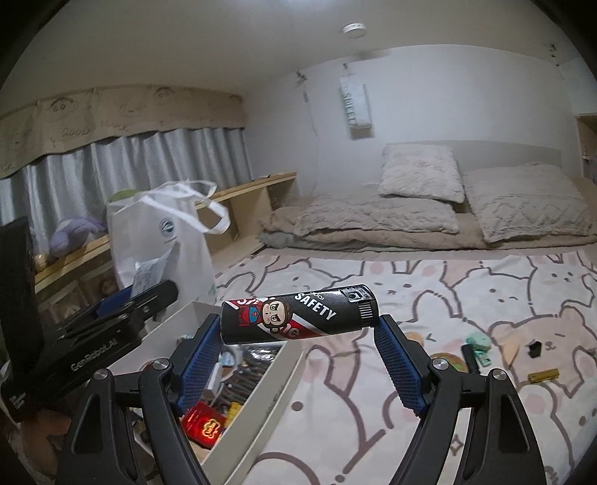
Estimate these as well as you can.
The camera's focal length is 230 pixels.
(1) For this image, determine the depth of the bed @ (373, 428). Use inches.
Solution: 10.0 inches.
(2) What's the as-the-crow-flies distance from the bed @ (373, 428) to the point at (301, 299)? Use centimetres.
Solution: 29.1 centimetres.
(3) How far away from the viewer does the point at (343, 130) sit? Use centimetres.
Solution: 111.8 centimetres.
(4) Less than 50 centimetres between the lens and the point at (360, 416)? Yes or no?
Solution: Yes.
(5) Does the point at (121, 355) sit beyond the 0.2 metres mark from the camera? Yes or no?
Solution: No.
